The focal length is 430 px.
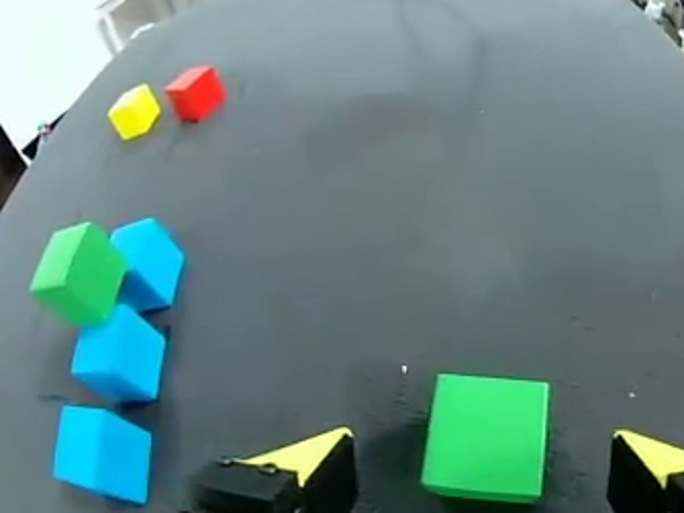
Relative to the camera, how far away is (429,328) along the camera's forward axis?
0.15 meters

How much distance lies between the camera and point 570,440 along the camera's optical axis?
0.362 feet

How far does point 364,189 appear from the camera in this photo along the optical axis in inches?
8.05

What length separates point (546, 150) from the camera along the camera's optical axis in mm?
188

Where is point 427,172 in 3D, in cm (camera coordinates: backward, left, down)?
(-20.0, -4.0, -4.0)

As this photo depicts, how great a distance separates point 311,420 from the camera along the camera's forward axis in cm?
14.3

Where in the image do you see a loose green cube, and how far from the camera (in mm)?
(486, 436), 94 mm

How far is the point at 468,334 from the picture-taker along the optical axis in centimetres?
14.4

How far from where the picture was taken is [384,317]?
0.522 feet

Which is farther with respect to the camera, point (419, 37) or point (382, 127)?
point (419, 37)

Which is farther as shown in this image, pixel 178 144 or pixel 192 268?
pixel 178 144

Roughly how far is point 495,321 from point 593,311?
0.04 metres

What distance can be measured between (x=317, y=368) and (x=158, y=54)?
509mm

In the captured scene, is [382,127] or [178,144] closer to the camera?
[382,127]

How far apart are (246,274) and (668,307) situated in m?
0.18

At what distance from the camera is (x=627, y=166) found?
0.552ft

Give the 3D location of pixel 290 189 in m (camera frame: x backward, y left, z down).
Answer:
(-0.221, 0.027, -0.034)

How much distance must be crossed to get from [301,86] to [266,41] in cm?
12.7
